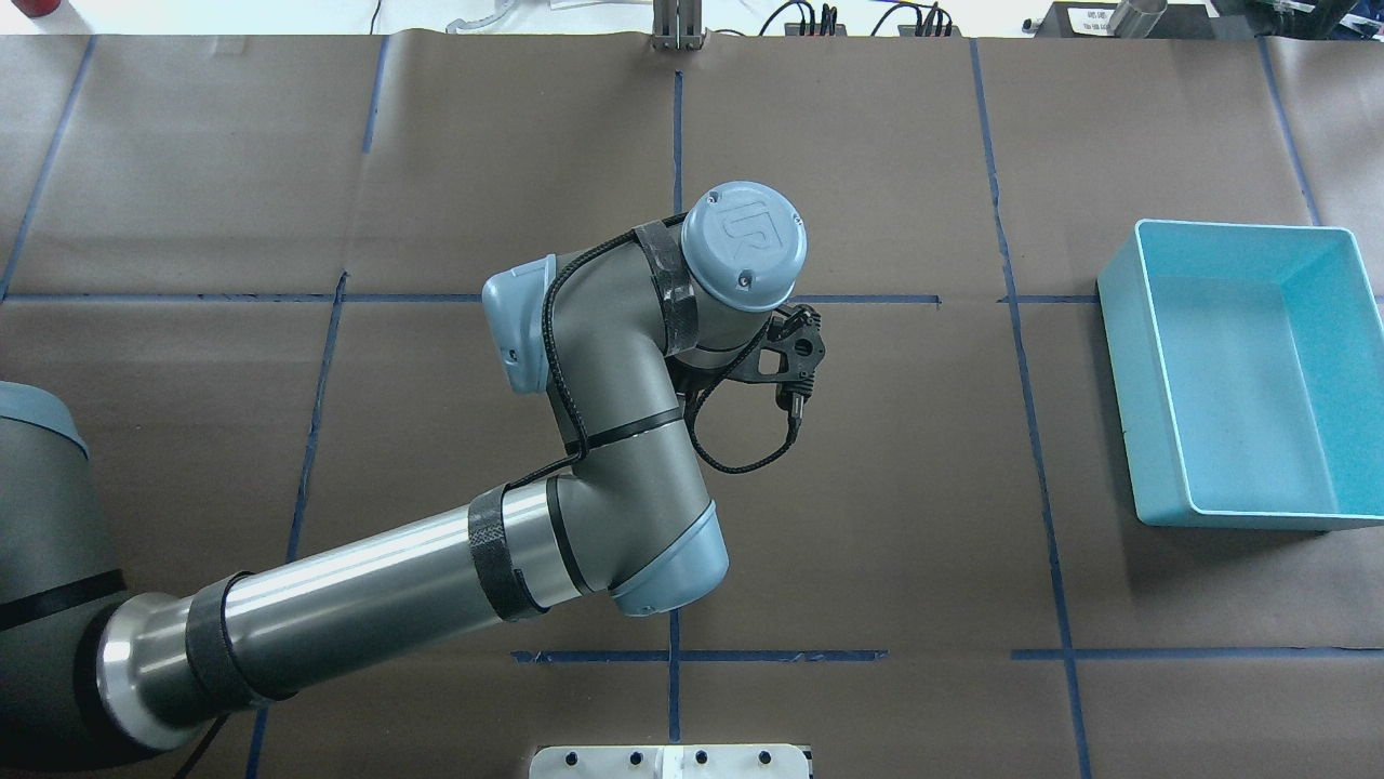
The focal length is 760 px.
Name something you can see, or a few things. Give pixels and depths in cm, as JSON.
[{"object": "steel cylinder weight", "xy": [1131, 18], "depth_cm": 107.6}, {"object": "red fire extinguisher", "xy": [30, 8], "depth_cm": 116.0}, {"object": "black power strip", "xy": [790, 20], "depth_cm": 118.3}, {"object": "aluminium frame post", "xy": [677, 25], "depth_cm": 99.2}]
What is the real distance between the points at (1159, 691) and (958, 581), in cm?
21.6
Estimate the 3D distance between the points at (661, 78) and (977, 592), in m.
0.751
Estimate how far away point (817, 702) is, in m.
0.743
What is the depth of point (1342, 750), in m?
0.734
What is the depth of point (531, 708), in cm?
73.9
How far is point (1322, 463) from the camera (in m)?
0.829
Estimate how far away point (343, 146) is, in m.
0.972
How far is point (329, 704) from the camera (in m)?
0.737
